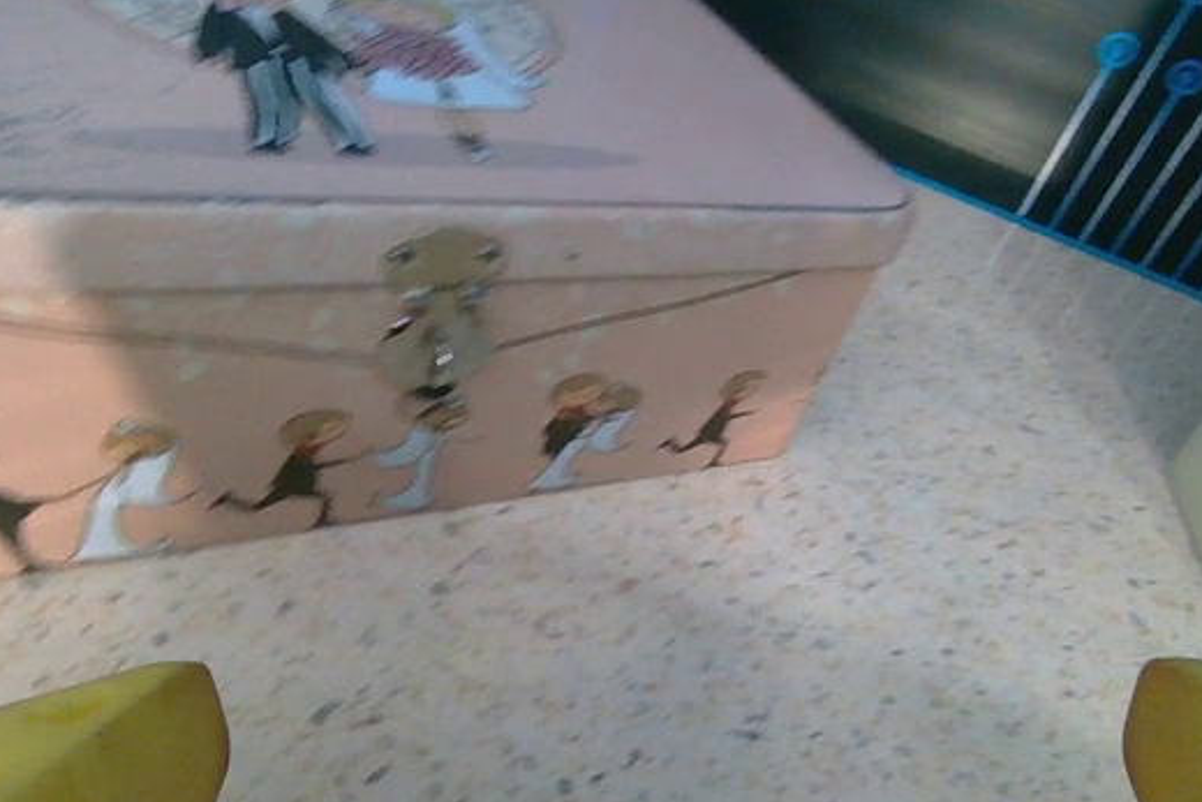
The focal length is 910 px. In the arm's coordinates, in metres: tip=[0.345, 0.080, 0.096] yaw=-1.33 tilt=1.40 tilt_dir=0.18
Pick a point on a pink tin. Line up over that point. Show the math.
Pink tin: pixel (380, 204)
Spot straight below the gripper: below the image
Offset right in the image ≈ -0.051 m
Offset up in the image ≈ 0.087 m
Image right, in the arm's axes = (cos(yaw), sin(yaw)) = (cos(-1.33), sin(-1.33)) = (0.238, -0.971)
Image up, in the arm's axes = (-sin(yaw), cos(yaw)) = (0.971, 0.238)
Move = offset right × image right + offset up × image up = -0.051 × (0.238, -0.971) + 0.087 × (0.971, 0.238) = (0.072, 0.070) m
Target = tip + move = (0.345, 0.080) + (0.072, 0.070) = (0.417, 0.150) m
Length of the move = √(0.072² + 0.070²) = 0.100 m
Lined up before the move (within 0.02 m)? 0.100 ≥ 0.02, so no
